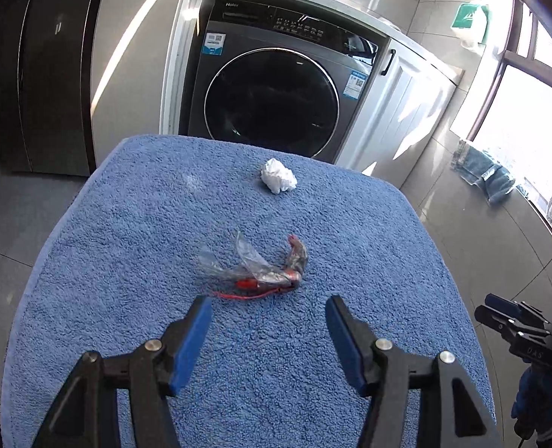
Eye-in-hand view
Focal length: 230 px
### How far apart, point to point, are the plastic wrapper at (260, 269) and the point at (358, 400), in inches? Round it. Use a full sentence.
The estimated distance from the point at (358, 400) to the plastic wrapper at (260, 269) is 6 in.

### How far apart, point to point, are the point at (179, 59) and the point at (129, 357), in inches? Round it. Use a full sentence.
The estimated distance from the point at (129, 357) to the point at (179, 59) is 35 in.

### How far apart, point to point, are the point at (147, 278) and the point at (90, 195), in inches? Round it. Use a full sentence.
The estimated distance from the point at (90, 195) to the point at (147, 278) is 6 in.

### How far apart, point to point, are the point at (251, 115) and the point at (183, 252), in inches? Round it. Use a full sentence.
The estimated distance from the point at (183, 252) to the point at (251, 115) is 27 in.

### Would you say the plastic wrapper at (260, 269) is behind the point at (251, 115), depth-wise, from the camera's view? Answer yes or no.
no

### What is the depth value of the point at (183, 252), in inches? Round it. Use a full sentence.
Seen from the camera, the point at (183, 252) lies at a depth of 8 in.

